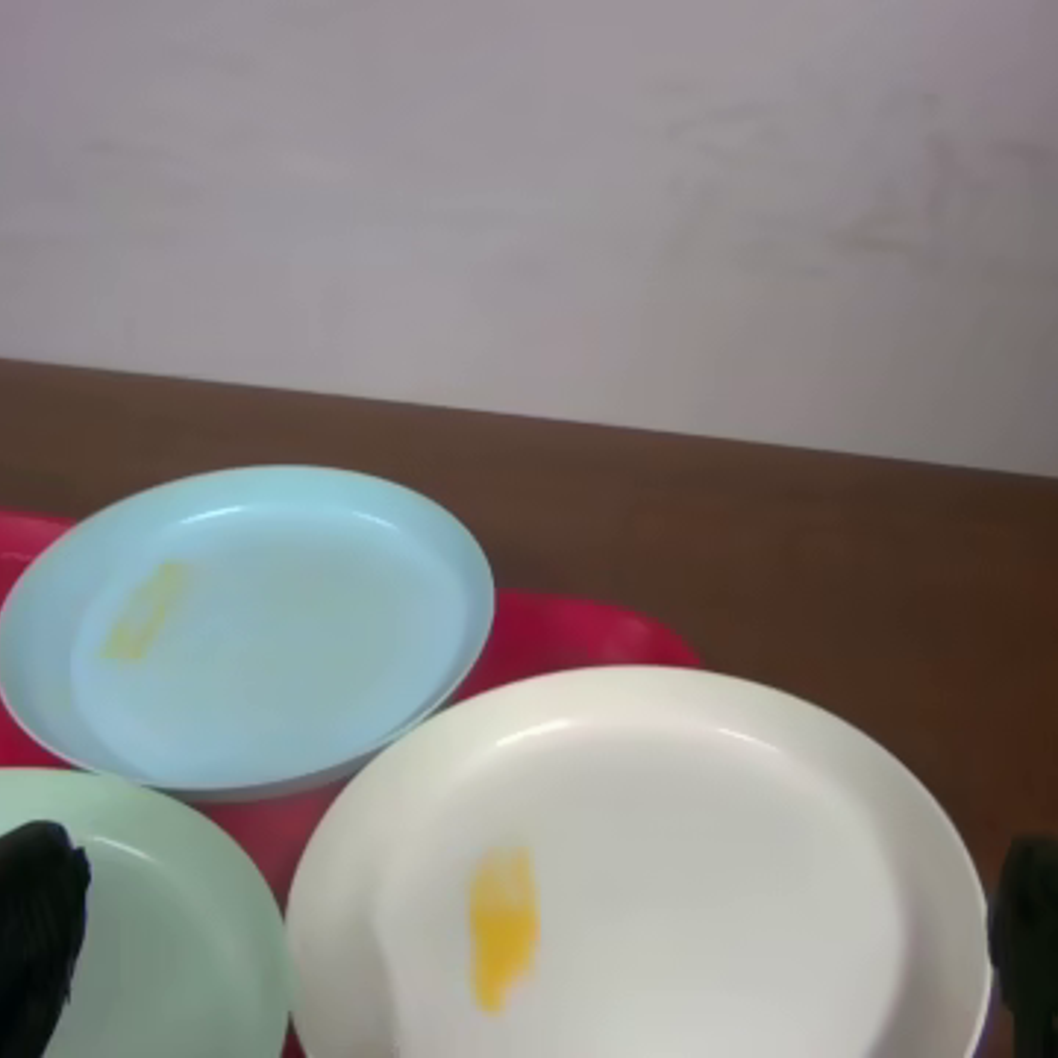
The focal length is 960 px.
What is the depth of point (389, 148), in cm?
56.2
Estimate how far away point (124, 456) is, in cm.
54.0
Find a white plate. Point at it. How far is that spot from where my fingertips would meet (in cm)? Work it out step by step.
Where the fingertips would meet: at (530, 875), depth ≈ 9.5 cm
White plate: at (759, 909), depth ≈ 27.1 cm
Ahead = object depth − fingertip depth = 27.1 − 9.5 = 17.6 cm
Right of the fingertips ≈ 6.5 cm
Down from the fingertips ≈ 7.5 cm
Total distance = √(ahead² + right² + down²) = √(17.6² + 6.5² + 7.5²) = 20.2 cm
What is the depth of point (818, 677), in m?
0.405
